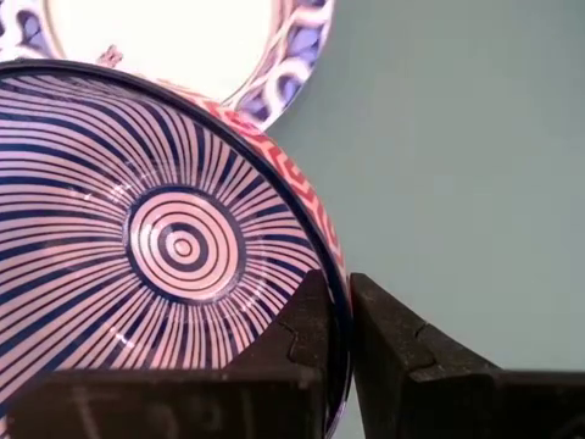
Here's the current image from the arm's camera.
Input: Calculate the distance from point (366, 224) to point (234, 259). Give it in centimetres. Return JSON.
Output: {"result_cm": 12.8}
Input: Calculate the distance from point (90, 268) to point (378, 171). Give it in centimetres. Return JSON.
Output: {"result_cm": 16.9}
Input: Calculate the distance from point (477, 210) to point (10, 333). Give it in centimetres. Return JSON.
Output: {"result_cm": 24.1}
Input: Looking at this photo, what's the depth of point (10, 333)? Give it in centimetres. Return JSON.
Output: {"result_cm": 13.7}
Input: Depth reading at point (378, 171)? Give it in centimetres. Return JSON.
Output: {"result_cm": 24.4}
Input: Quick one: point (90, 268) or point (477, 210), which is farther out from the camera? Return JSON.
Output: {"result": "point (477, 210)"}
Input: depth of point (545, 283)
Give it in centimetres. Return JSON.
Output: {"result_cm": 24.1}
